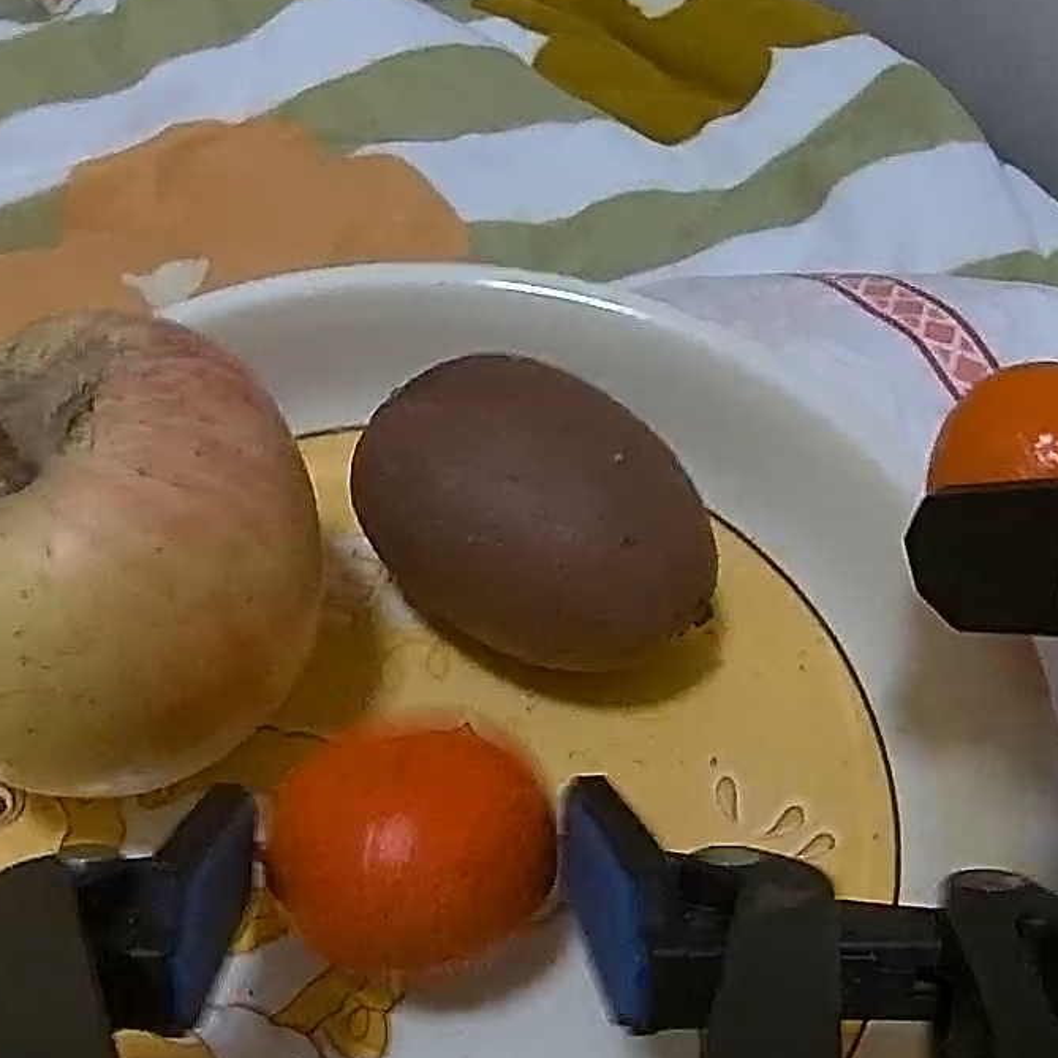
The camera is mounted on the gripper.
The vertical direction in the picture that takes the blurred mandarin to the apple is up.
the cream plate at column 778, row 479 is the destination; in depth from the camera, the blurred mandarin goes farther
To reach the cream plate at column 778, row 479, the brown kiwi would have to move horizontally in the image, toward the right.
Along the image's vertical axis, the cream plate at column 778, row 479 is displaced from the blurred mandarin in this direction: up.
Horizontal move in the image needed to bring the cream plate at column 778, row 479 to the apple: left.
